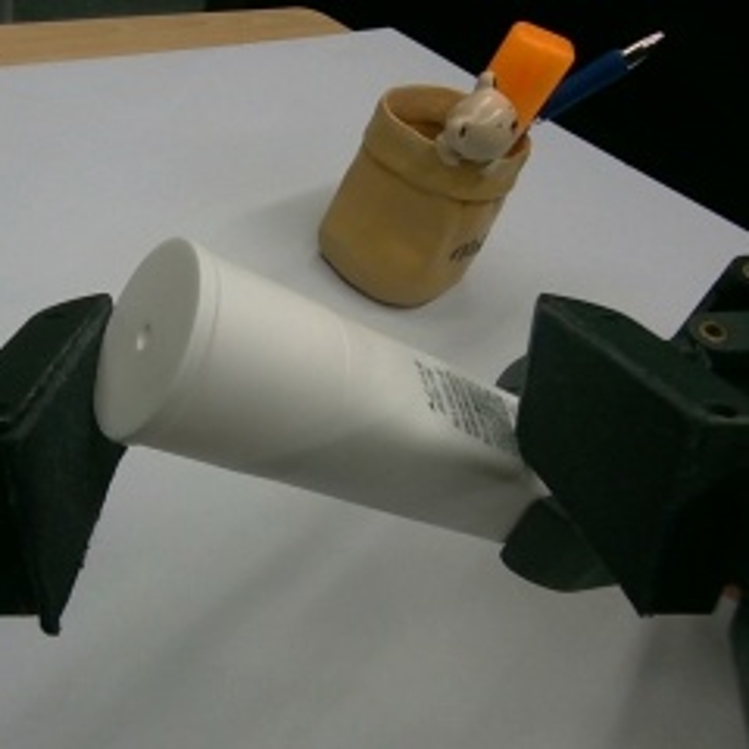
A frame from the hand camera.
(1) Pulling the white cylinder @ (248, 382) to centre it in the picture: is the trailing edge its right or left side?
Solution: left
(2) The orange block @ (528, 67) never gets reached by a sideways scan starting at the image centre if the scan goes which way, left or right?
Solution: left
(3) Reading the image from left to right, which do you come to first, the white cylinder @ (248, 382) or the orange block @ (528, 67)?
Solution: the white cylinder
